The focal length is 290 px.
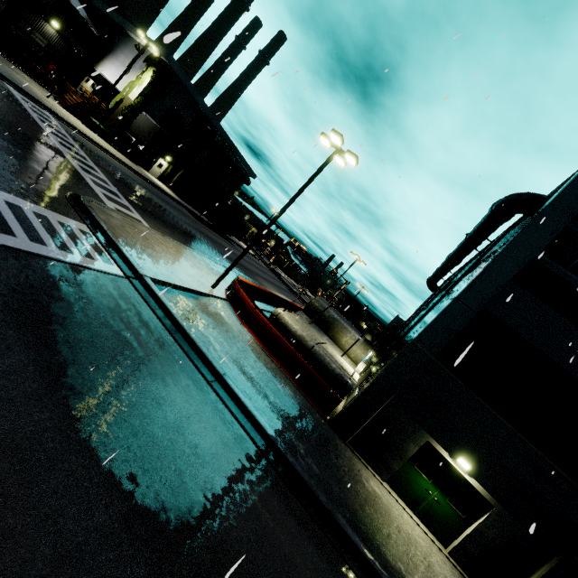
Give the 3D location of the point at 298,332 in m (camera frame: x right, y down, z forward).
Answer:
(0.49, 2.27, 14.97)

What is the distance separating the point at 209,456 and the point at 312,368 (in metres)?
7.70

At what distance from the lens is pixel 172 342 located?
28.0ft

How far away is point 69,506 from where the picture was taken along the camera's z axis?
3594mm

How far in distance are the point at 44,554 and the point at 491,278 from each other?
1422 cm

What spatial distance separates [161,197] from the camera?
29.5 meters

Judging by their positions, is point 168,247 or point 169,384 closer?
point 169,384

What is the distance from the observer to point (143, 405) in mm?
5758

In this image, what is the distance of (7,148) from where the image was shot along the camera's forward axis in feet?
35.4

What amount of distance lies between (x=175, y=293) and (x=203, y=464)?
26.2 feet

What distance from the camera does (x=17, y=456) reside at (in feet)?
11.8

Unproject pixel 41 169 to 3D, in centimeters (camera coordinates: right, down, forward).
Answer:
(-995, -480, 1160)

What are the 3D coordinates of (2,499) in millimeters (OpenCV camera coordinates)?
(-3163, 2326, 3188)

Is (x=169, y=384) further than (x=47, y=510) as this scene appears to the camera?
Yes

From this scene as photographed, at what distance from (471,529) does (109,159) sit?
109 ft

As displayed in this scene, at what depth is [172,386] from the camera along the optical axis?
6.92 metres

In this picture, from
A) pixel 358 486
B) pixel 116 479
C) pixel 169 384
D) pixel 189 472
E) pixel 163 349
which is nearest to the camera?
pixel 116 479

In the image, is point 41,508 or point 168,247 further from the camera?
point 168,247

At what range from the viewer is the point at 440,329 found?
1191 cm

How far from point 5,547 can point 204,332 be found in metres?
8.45

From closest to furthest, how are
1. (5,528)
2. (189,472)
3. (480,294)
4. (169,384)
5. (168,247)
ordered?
(5,528), (189,472), (169,384), (480,294), (168,247)

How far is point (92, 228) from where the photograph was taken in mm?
10594

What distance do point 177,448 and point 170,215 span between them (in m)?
23.2
